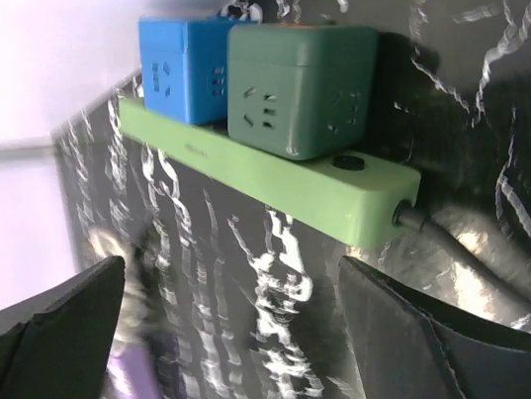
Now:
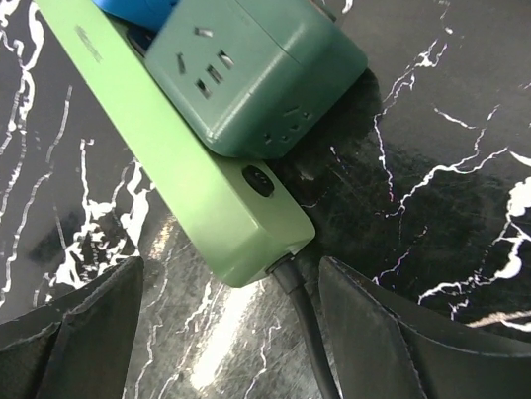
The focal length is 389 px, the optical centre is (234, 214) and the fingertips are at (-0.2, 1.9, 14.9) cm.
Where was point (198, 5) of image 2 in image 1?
[238, 80]
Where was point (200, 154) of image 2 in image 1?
[295, 168]
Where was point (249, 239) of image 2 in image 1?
[360, 203]
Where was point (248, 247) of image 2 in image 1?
[363, 210]
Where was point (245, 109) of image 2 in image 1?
[301, 118]
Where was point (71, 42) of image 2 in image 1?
[187, 156]
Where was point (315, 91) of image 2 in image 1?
[346, 75]
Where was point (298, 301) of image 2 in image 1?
[436, 233]
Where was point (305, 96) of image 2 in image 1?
[339, 84]
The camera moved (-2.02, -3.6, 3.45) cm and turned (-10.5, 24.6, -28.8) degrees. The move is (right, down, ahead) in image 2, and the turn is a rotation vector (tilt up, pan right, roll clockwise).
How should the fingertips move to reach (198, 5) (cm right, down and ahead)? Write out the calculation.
Same point in image 1: (238, 80)
Lens distortion: small
With the camera's turn undone = (238, 80) rotated by (10.5, -24.6, 28.8) degrees = (158, -37)
Parallax in y = -37 - 5 = -42 px
Pixels from centre = -37 - 214 = -251 px
Depth = (focal length * move down - pixels from centre * move ahead) / parallax = (389 * (-3.6) - (-251) * 3.45) / (-42) = (-1400.4 - (-865.95)) / (-42) = -534.45 / (-42) = 12.7 cm
Right of the camera = (x - centre x) * depth / focal length = (198 - 234) * 12.7 / 389 = -1.2 cm
Down from the camera = (y - centre y) * depth / focal length = (5 - 214) * 12.7 / 389 = -6.8 cm
From the fingertips = (right, down, depth) - fingertips = (-1.2, -6.8, 12.7) - (-0.2, 1.9, 14.9) = (-1.0, -8.7, -2.2) cm
If I closed now, would that point be between the fingertips? no
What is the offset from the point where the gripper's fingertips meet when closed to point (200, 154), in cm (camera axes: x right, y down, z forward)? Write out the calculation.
Same point in image 1: (295, 168)
Lens distortion: small
With the camera's turn undone = (295, 168) rotated by (10.5, -24.6, 28.8) degrees = (165, 89)
Parallax in y = 89 - 154 = -65 px
Pixels from centre = 89 - 214 = -125 px
Depth = (focal length * move down - pixels from centre * move ahead) / parallax = (389 * (-3.6) - (-125) * 3.45) / (-65) = (-1400.4 - (-431.25)) / (-65) = -969.15 / (-65) = 14.9 cm
Right of the camera = (x - centre x) * depth / focal length = (200 - 234) * 14.9 / 389 = -1.3 cm
Down from the camera = (y - centre y) * depth / focal length = (154 - 214) * 14.9 / 389 = -2.3 cm
From the fingertips = (right, down, depth) - fingertips = (-1.3, -2.3, 14.9) - (-0.2, 1.9, 14.9) = (-1.1, -4.2, 0.0) cm
If I closed now, would that point be between the fingertips? no
